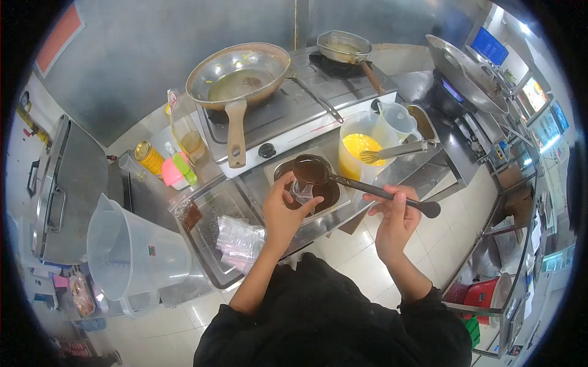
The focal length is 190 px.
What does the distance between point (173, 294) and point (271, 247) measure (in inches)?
16.04

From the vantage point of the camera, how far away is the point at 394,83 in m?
0.582

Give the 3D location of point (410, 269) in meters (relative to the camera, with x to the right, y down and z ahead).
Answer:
(0.193, 0.134, 0.247)

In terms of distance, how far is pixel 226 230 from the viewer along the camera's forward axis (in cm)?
49.0

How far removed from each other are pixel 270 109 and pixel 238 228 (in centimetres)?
35.4

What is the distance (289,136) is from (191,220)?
0.383 m

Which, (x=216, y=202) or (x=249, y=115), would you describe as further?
(x=216, y=202)

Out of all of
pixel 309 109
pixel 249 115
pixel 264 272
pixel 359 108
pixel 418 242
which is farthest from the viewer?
pixel 418 242

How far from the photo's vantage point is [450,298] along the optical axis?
102.7cm

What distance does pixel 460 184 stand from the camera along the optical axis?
1.959 feet

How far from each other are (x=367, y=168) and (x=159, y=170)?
2.063 ft

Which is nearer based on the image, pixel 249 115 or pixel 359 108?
pixel 249 115

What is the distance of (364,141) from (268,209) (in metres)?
0.337

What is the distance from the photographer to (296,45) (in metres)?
0.758

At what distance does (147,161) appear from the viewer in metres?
0.441

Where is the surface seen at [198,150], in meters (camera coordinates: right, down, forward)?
(-0.323, -0.129, 0.570)

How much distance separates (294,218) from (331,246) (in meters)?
0.954

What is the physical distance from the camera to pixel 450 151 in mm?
638

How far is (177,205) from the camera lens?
0.493 meters

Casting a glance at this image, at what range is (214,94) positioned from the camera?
50.9 centimetres

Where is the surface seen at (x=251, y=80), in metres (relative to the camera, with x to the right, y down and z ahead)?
(-0.135, -0.342, 0.513)

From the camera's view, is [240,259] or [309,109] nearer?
[240,259]

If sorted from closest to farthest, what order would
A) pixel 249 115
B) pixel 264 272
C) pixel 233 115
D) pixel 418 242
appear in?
pixel 264 272, pixel 233 115, pixel 249 115, pixel 418 242
